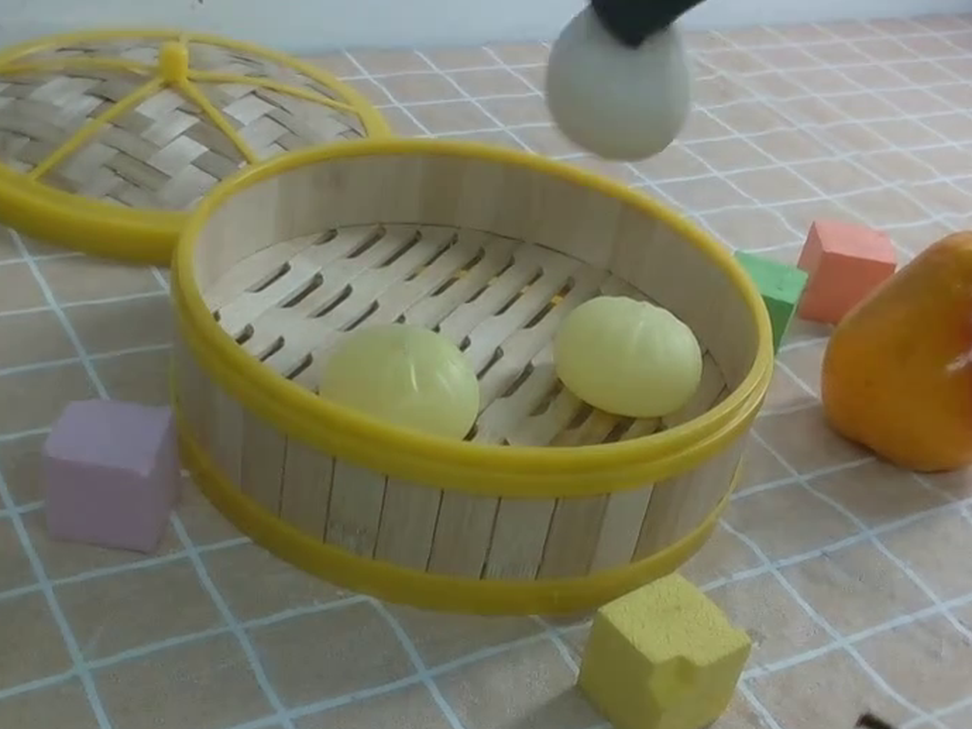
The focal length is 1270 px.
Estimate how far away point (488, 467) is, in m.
0.393
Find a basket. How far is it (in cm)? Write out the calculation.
Location: (470, 460)
Edge pixels: (179, 324), (746, 431)
Size in pixels = √((746 − 179)² + (431 − 324)²) = 577 px
Physical size ≈ 19.6 cm
Distance from the camera = focal length × physical size ÷ size in pixels = 1270 × 19.6 ÷ 577 = 43.1 cm
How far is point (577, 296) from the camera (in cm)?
55.5
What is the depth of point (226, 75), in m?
0.652
